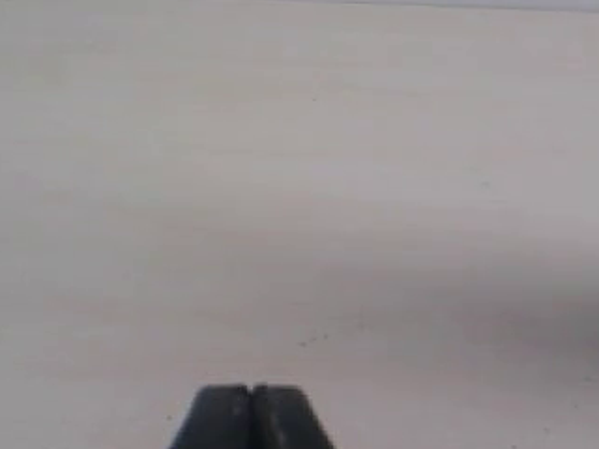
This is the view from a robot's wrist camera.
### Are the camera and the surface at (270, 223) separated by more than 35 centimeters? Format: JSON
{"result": true}

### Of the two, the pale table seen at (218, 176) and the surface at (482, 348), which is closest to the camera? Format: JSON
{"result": "surface at (482, 348)"}

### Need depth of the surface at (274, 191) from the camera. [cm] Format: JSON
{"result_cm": 46.7}

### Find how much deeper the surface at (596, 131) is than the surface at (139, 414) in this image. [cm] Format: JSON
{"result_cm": 17.8}

